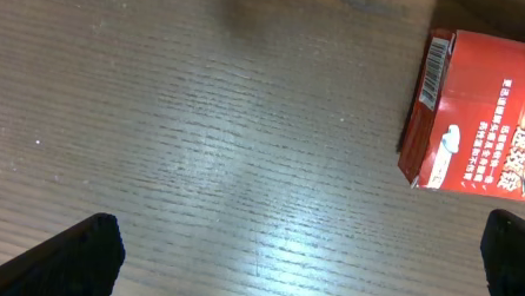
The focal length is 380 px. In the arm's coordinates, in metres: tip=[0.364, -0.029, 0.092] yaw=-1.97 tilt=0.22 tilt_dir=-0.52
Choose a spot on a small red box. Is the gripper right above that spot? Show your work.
Small red box: pixel (523, 106)
Spot straight below the gripper: (285, 115)
Error right in the image: about 0.099 m
Error up in the image: about 0.015 m
Image right, in the arm's axes = (cos(yaw), sin(yaw)) = (cos(-1.97), sin(-1.97)) = (-0.389, -0.921)
Image up, in the arm's axes = (-sin(yaw), cos(yaw)) = (0.921, -0.389)
Move = error right * image right + error up * image up = 0.099 * (-0.389, -0.921) + 0.015 * (0.921, -0.389) = (-0.025, -0.097) m
Target = tip + move = (0.364, -0.029) + (-0.025, -0.097) = (0.339, -0.126) m
Length of the move = sqrt((-0.025)^2 + (-0.097)^2) = 0.100 m
Lined up (within 0.02 m)? 0.100 >= 0.02, so no
